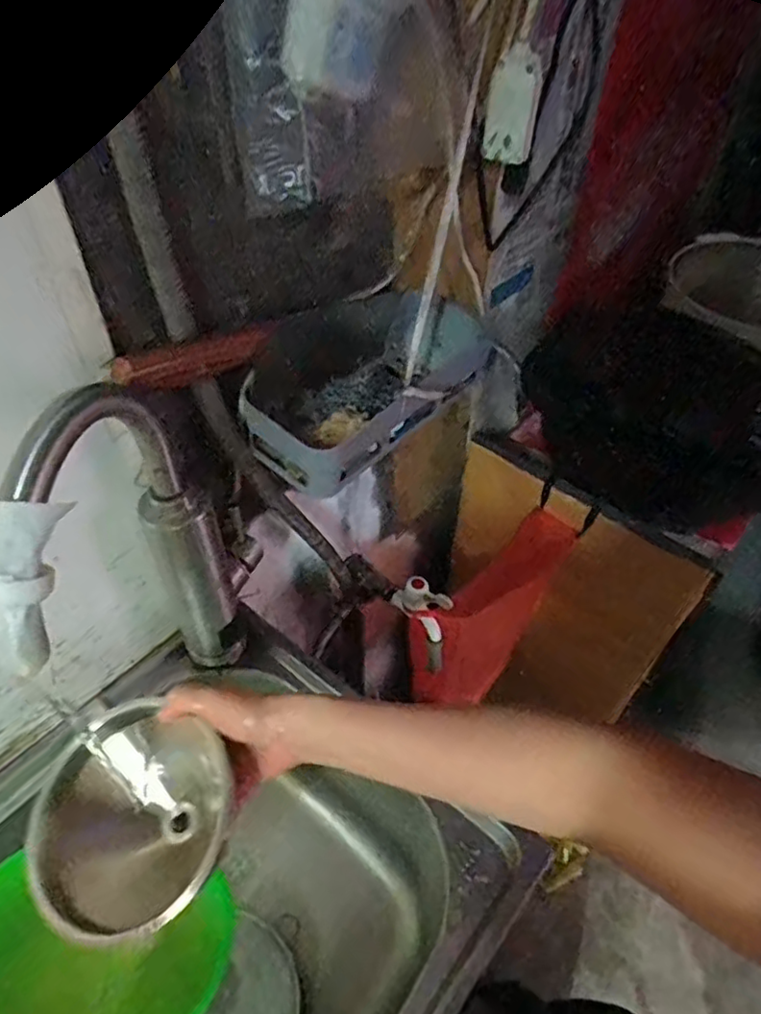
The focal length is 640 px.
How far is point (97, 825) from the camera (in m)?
0.397
